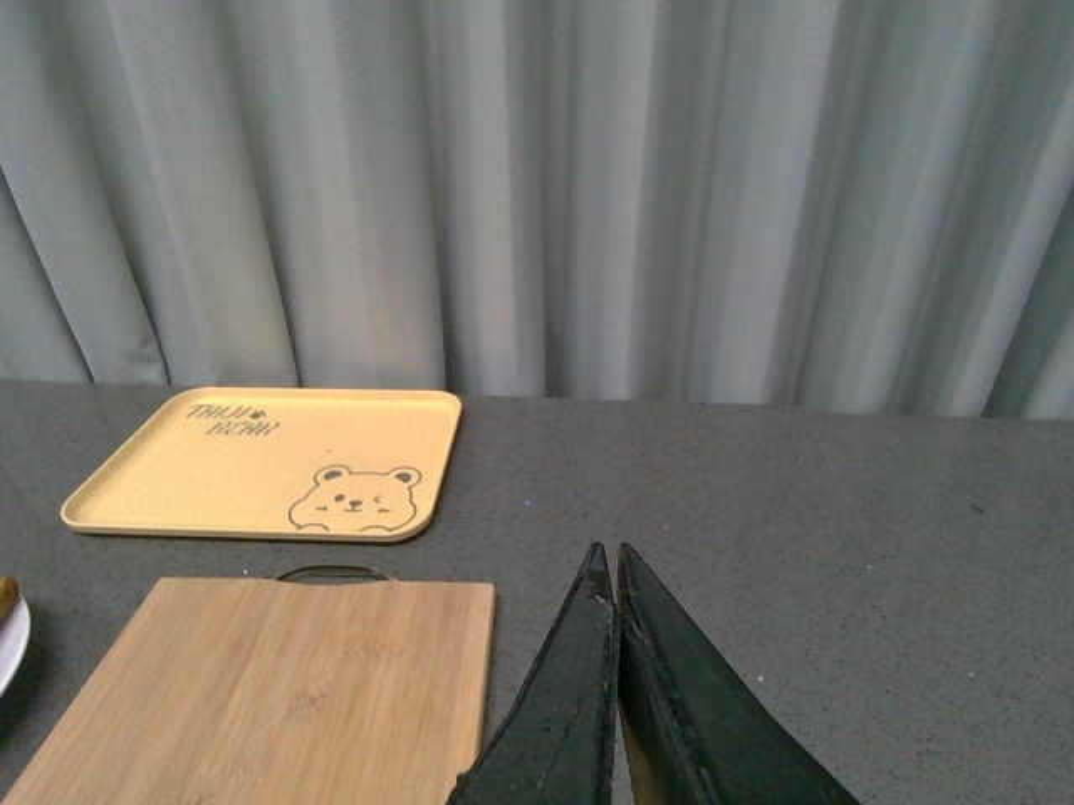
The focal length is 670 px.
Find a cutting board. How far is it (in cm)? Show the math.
Position in the image: (259, 691)
Endpoints: (81, 691), (484, 691)
Size in pixels = 484 - 81 = 403 px
Real size ≈ 23.5 cm
Distance = focal length * real size / size in pixels = 670 * 23.5 / 403 = 39.1 cm
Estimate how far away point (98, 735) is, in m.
0.365
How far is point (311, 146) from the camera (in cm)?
59.1
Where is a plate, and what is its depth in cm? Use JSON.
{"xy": [17, 628], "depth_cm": 41.1}
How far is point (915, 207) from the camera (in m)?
0.591
